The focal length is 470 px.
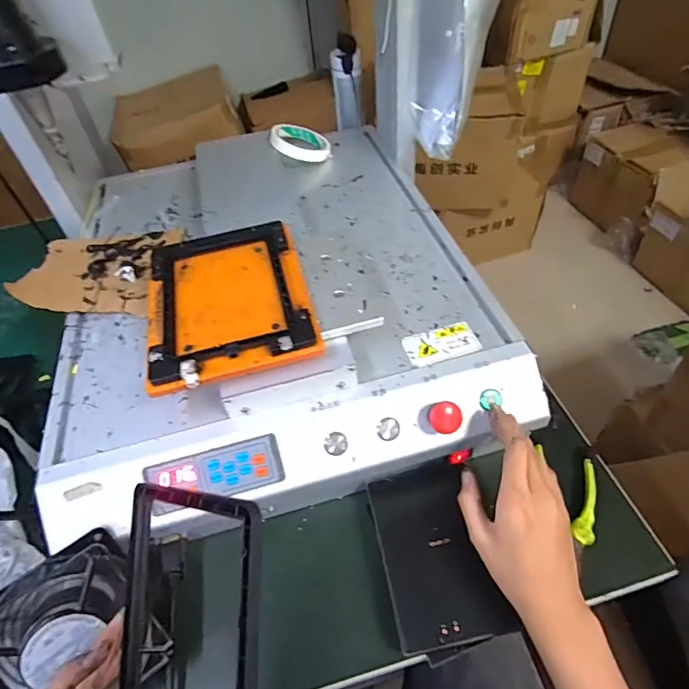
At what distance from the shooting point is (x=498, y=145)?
141.4cm

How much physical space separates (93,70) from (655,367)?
1611 mm

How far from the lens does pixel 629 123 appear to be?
193.9cm

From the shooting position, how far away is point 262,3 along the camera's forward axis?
176.2 centimetres

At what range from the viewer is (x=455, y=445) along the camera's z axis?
434mm

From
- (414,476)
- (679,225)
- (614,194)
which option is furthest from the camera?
(614,194)

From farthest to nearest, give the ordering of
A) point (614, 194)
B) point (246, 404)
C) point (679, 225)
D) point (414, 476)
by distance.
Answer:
point (614, 194) > point (679, 225) > point (414, 476) > point (246, 404)

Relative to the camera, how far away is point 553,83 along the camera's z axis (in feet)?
5.833

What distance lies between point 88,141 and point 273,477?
2042mm

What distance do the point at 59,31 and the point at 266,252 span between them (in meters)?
0.266

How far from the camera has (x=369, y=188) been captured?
0.672 m

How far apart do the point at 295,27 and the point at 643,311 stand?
1.679m

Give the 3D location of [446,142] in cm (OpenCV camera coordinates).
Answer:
(13.8, -27.2, 63.2)

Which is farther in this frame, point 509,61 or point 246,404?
point 509,61

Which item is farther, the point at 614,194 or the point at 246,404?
the point at 614,194

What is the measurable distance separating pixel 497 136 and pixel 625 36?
1.256m

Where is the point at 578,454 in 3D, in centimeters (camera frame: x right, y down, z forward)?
(24.6, 11.5, 49.4)

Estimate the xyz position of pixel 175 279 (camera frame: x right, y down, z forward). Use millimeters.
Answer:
(-173, -66, 479)

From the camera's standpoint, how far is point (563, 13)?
1582mm

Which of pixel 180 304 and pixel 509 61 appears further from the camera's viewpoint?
pixel 509 61

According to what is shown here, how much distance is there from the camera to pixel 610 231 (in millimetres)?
1817

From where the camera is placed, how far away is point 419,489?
0.466 metres

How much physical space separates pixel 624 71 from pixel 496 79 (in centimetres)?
90.5
